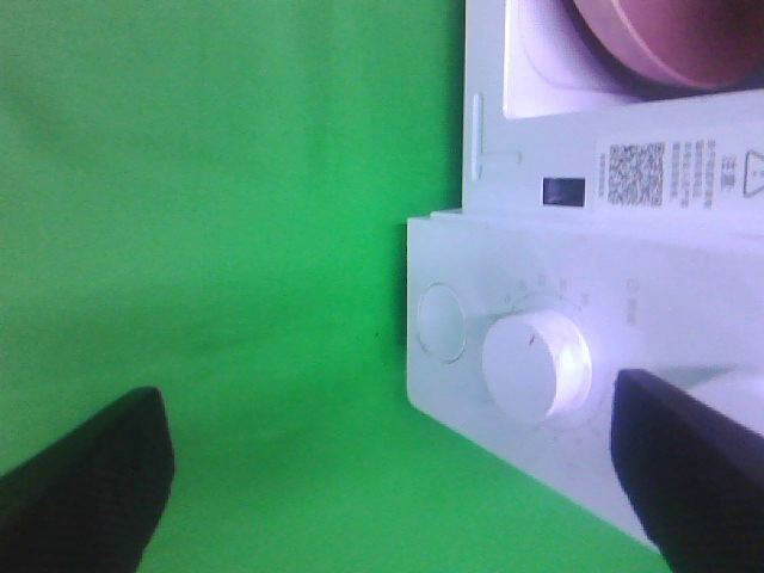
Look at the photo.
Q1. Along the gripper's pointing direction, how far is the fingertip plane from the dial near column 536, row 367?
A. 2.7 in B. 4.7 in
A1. A

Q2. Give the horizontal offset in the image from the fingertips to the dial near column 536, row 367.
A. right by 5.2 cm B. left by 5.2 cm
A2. A

